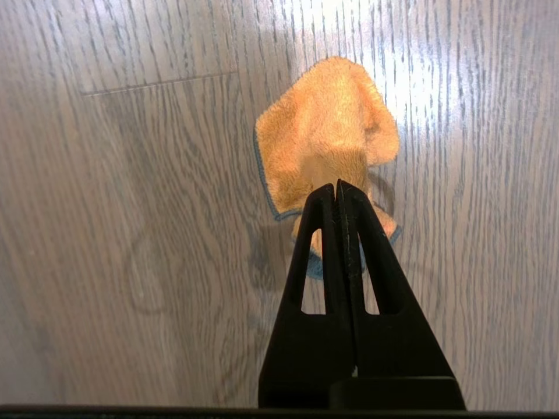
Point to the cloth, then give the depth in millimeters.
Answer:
[322, 134], 254 millimeters

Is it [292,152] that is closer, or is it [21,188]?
[292,152]

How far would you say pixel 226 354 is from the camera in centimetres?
36.1

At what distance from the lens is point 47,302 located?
1.175 feet

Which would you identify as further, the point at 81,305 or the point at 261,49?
the point at 81,305

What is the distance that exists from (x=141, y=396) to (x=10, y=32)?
0.346m

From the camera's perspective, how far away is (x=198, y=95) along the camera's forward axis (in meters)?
0.287

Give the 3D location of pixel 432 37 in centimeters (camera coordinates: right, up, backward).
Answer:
(11.1, 12.6, -26.2)

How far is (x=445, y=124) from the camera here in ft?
0.918

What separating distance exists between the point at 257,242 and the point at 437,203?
0.512 feet

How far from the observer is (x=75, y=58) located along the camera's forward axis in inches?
11.28

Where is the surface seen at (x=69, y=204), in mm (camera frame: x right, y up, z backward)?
(-180, 4, -324)

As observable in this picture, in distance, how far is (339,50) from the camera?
0.269m

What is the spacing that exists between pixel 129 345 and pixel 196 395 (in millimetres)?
85

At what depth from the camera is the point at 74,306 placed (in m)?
0.357

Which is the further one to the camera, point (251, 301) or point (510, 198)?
point (251, 301)

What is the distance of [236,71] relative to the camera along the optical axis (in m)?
0.280

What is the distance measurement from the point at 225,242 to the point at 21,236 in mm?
181
